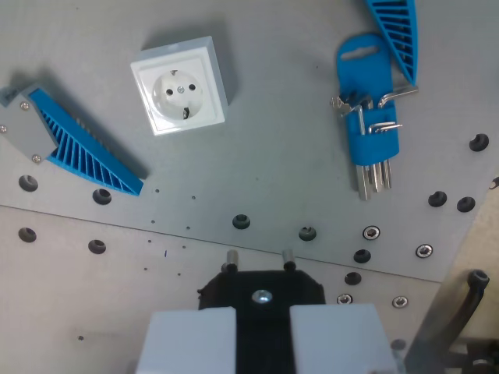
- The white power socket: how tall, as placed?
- about 5.1 centimeters
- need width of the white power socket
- about 6.6 centimeters
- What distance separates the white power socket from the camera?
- about 38.3 centimeters
